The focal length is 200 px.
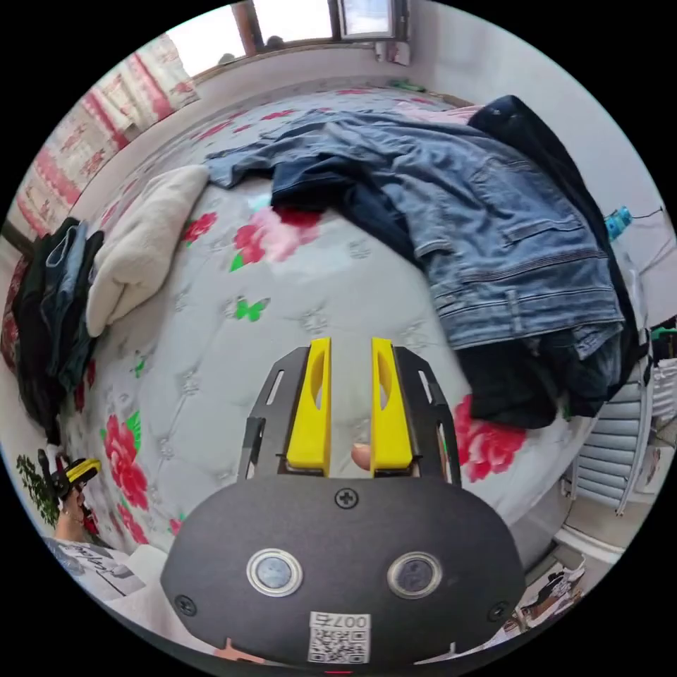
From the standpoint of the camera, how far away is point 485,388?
0.210m
